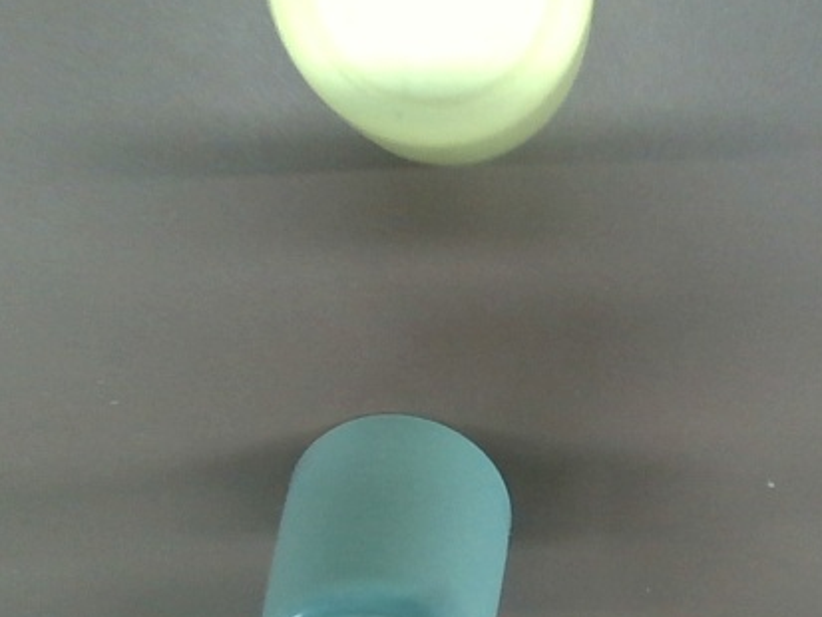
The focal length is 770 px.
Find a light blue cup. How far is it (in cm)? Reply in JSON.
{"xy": [385, 582], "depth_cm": 18.0}
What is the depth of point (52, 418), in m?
0.24
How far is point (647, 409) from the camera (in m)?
0.25
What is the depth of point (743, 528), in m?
0.27
